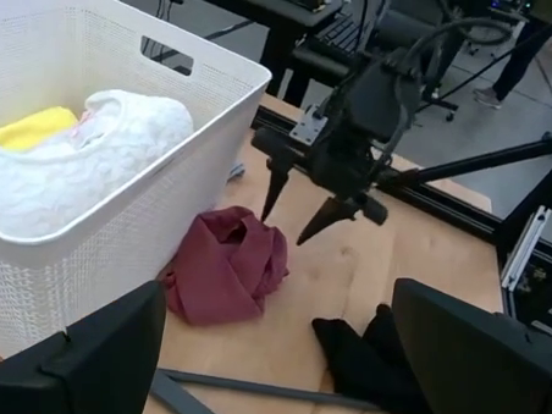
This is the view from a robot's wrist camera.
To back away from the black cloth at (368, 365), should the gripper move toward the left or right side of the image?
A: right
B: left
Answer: B
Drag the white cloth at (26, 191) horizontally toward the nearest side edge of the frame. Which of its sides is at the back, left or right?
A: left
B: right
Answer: B
